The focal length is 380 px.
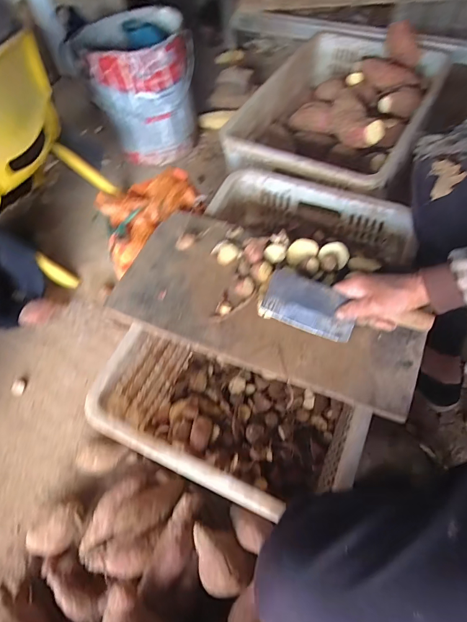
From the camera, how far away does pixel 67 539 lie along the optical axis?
63.7cm

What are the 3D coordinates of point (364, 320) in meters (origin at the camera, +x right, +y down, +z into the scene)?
(0.176, 0.013, 0.504)

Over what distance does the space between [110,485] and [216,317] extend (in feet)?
1.29

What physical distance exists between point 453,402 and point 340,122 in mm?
618

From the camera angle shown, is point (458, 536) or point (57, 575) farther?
point (57, 575)

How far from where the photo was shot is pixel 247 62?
1622mm

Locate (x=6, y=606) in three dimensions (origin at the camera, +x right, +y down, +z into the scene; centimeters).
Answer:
(-36.0, 47.0, 59.4)

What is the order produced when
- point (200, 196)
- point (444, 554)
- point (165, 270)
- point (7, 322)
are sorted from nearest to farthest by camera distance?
1. point (444, 554)
2. point (165, 270)
3. point (200, 196)
4. point (7, 322)

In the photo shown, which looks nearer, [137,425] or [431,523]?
[431,523]

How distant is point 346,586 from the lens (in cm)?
31.4

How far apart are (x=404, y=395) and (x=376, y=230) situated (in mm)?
346

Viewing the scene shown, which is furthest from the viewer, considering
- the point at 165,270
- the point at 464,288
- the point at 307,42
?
the point at 307,42

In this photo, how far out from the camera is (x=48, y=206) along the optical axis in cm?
110.6

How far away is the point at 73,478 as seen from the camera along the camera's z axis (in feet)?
2.40

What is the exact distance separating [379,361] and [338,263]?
0.16m

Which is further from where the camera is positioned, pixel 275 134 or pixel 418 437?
pixel 275 134

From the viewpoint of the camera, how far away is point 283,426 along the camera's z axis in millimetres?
698

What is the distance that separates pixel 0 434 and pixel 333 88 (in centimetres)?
109.3

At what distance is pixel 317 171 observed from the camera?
0.73 m

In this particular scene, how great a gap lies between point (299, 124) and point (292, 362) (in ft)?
2.21

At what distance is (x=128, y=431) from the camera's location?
0.49 metres

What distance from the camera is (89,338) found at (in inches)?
34.21

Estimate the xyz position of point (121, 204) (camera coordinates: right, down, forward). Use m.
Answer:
(-0.205, -0.194, 0.685)
